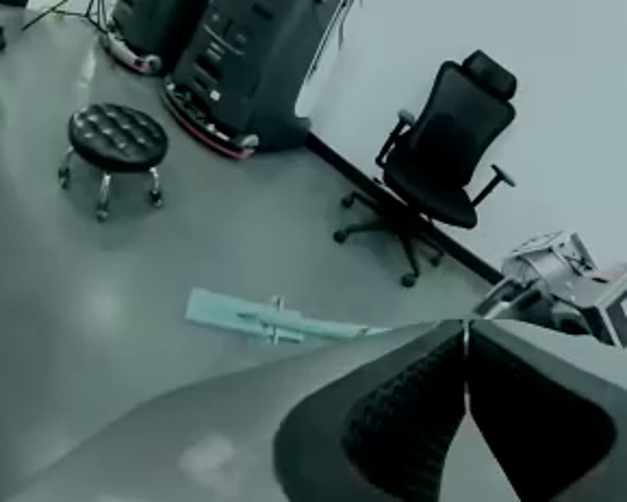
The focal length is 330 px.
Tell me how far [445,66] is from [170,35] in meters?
1.682

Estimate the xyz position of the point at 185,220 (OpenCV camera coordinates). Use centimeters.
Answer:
(-47.6, -9.8, 130.1)

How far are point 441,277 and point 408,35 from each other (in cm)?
145.3

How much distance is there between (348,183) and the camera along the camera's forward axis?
215.9 cm

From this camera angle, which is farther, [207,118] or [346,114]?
[346,114]

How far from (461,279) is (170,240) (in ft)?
4.848

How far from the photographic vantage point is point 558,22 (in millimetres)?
1151

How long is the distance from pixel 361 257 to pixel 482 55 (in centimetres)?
128.4

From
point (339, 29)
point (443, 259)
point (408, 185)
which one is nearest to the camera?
point (408, 185)

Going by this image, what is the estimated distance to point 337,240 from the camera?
64.56 inches

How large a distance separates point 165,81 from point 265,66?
2.230 ft

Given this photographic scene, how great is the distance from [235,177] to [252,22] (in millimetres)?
727

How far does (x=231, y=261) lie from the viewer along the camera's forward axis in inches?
49.49

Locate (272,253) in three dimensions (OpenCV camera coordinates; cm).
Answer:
(-16.1, 0.9, 138.6)

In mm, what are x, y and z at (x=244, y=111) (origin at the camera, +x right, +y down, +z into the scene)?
(-372, -652, 1605)

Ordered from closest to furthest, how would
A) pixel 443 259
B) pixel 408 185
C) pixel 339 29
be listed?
1. pixel 408 185
2. pixel 339 29
3. pixel 443 259

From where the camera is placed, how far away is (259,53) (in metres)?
1.441

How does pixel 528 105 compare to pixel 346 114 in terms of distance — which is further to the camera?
pixel 346 114

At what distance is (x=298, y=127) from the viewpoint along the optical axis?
2.000 meters

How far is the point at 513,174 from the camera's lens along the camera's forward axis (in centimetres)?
162.1

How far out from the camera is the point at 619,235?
4.643 feet

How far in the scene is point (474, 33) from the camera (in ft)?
4.687

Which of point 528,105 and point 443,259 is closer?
point 528,105
